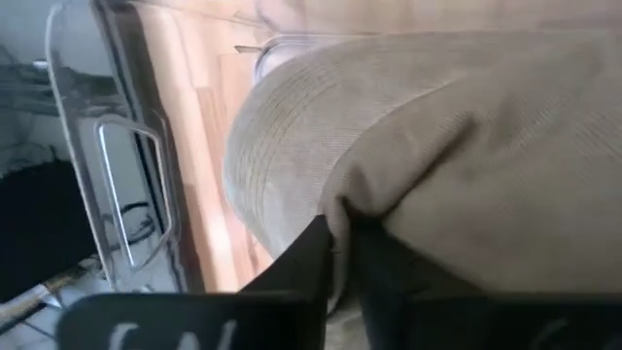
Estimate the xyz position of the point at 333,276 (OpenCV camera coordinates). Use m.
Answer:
(0.006, 0.028, 0.091)

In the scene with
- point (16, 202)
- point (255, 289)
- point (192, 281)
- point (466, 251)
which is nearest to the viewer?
point (255, 289)

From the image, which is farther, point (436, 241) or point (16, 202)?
point (16, 202)

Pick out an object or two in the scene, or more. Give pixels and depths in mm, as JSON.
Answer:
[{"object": "tan hat", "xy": [466, 166], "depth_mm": 89}]

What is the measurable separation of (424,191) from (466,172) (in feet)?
0.042

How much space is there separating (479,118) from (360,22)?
0.333 feet

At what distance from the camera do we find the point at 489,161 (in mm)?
89

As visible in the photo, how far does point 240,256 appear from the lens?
27.3 cm

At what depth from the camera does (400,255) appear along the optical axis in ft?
0.245

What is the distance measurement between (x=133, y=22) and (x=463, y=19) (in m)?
0.217

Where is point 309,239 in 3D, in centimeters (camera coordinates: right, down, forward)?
(-0.1, 1.7, 8.6)

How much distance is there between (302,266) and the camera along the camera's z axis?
0.069 meters

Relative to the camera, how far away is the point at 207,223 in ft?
0.899

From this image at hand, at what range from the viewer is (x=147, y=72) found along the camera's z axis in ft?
0.776

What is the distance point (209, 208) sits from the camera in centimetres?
26.6

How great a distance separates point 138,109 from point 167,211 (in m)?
0.090

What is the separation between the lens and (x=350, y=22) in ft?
0.545

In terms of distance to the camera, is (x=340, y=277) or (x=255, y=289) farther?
(x=340, y=277)
